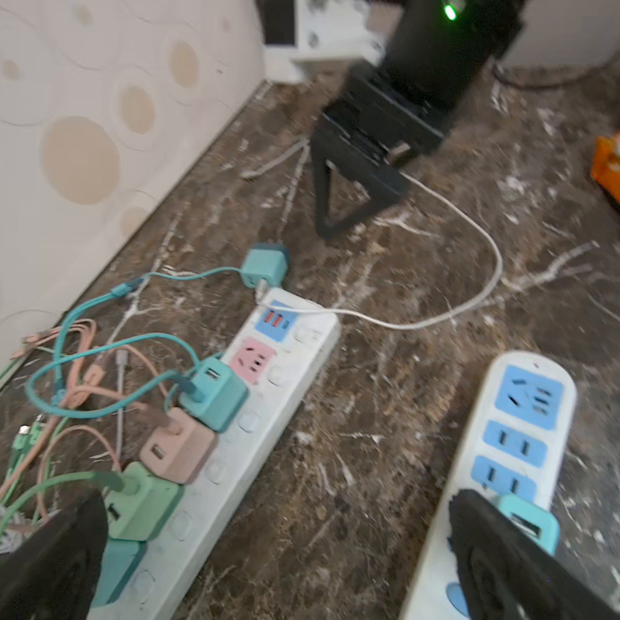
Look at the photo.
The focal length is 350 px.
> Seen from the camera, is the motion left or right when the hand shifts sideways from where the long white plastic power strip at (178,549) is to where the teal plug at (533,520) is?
right
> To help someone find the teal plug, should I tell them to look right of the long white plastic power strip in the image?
yes
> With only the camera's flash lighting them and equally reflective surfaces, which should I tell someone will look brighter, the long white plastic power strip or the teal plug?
the teal plug
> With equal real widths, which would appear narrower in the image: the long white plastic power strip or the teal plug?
the long white plastic power strip
